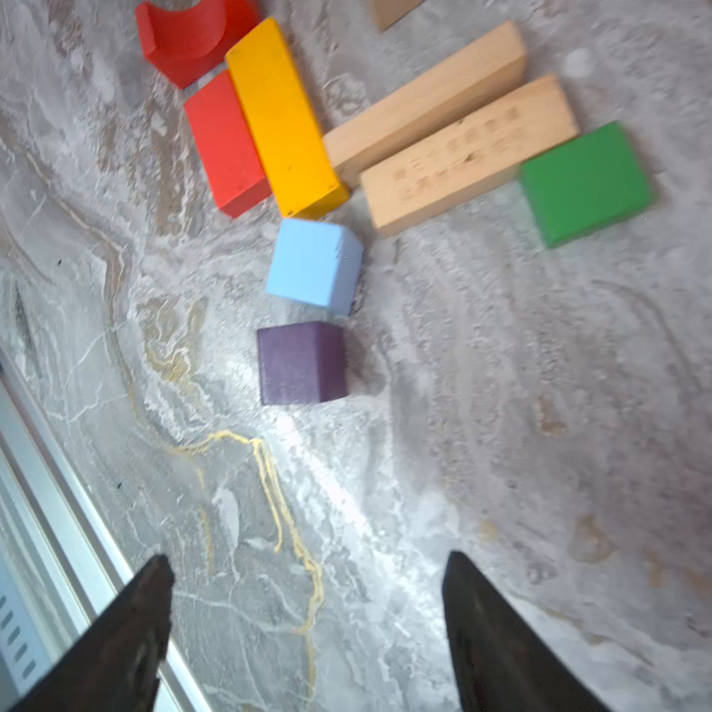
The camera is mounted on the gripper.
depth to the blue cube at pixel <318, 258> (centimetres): 16
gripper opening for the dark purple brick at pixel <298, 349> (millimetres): 37
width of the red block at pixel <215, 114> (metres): 0.03
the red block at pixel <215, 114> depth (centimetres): 20
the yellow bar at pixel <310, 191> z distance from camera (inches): 7
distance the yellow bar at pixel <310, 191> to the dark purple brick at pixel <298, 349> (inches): 3
